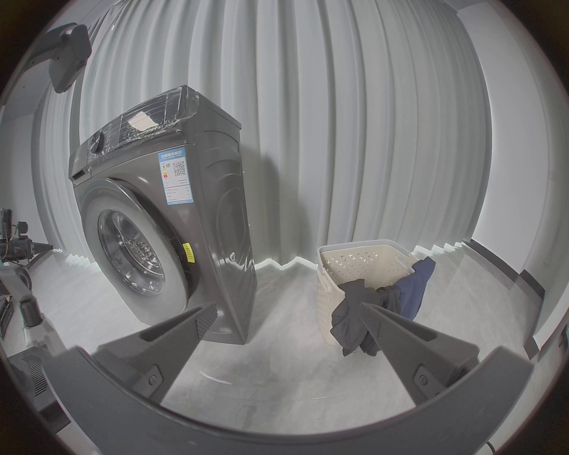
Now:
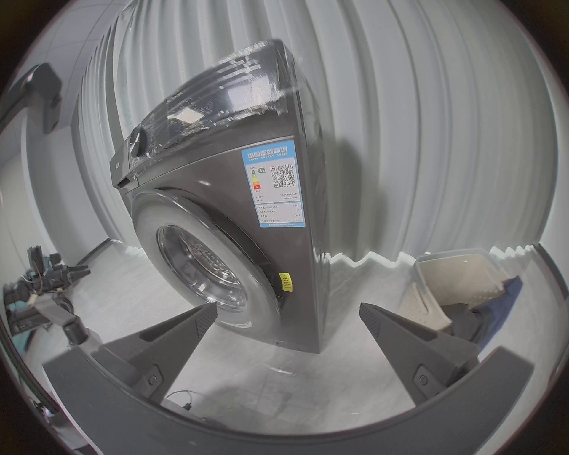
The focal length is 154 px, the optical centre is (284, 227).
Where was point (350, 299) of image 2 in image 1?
[275, 296]
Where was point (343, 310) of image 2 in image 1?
[268, 306]
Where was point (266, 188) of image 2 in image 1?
[170, 176]
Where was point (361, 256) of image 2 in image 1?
[287, 260]
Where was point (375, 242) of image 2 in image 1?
[300, 248]
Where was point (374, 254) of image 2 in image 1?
[300, 258]
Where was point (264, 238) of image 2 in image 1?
[170, 213]
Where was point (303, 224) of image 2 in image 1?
[192, 200]
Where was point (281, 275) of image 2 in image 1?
[184, 246]
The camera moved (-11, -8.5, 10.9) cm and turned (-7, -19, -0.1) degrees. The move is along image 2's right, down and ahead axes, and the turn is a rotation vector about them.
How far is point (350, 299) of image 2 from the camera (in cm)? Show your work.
Same point in image 1: (275, 296)
Lens distortion: too large to triangulate
Estimated depth ≈ 69.5 cm
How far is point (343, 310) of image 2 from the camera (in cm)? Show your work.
Same point in image 1: (268, 306)
Lens distortion: too large to triangulate
Estimated depth ≈ 65.1 cm
